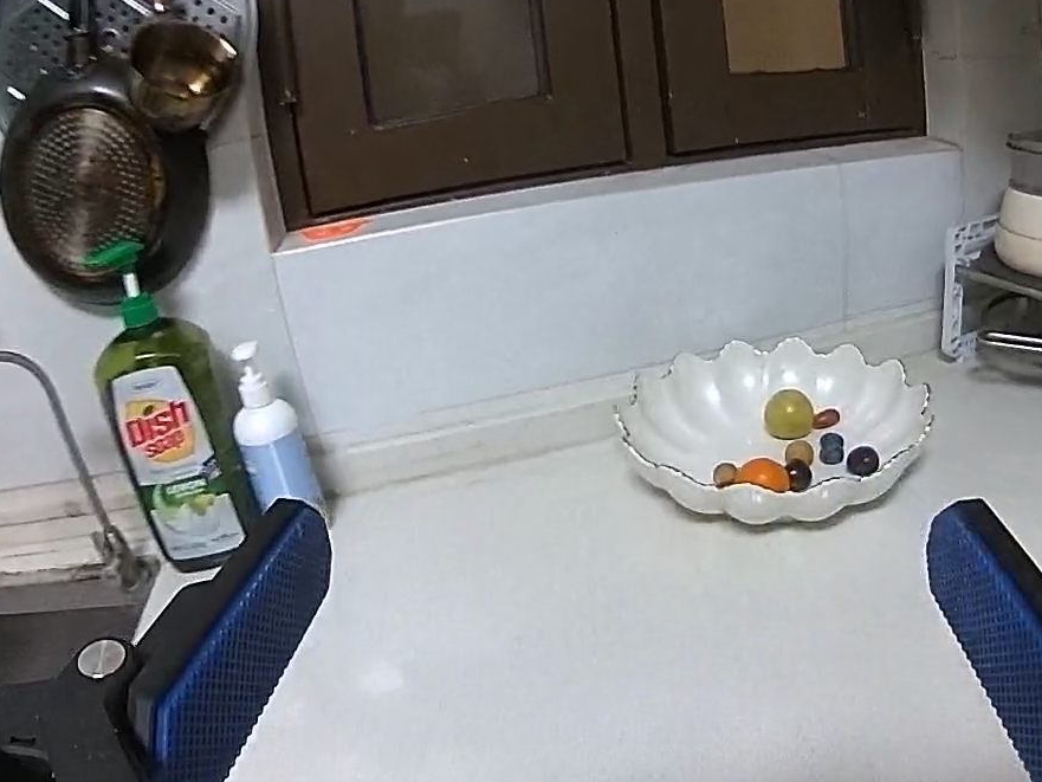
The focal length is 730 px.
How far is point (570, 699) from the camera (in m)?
0.414
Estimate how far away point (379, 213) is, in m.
0.696
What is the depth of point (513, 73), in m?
0.716
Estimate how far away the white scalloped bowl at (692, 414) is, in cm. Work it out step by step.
Real size ≈ 27.6 cm
Opposite edges: (622, 439), (929, 424)
Size in pixels = √((929 − 622)² + (439 − 424)²) = 307 px
Distance = focal length × real size / size in pixels = 730 × 27.6 / 307 = 65.6 cm
